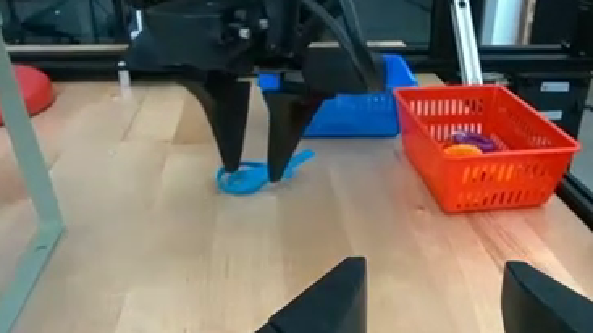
Nearer to camera: point (x=57, y=265), or point (x=50, y=120)? Answer in a sentence.
It looks like point (x=57, y=265) is nearer.

Pick the nearer of point (x=496, y=4) and point (x=517, y=252). Tell me briefly.
Point (x=517, y=252), it seems.

Find the depth of point (x=12, y=138). Tell me briefly.
14.5 inches, roughly.

How far is point (x=75, y=222) from me, looking through this camera? Tell me briefly.
Around 16.1 inches.

How far does the camera sit from point (x=291, y=28)? Tell me briefly.
Close to 13.6 inches.

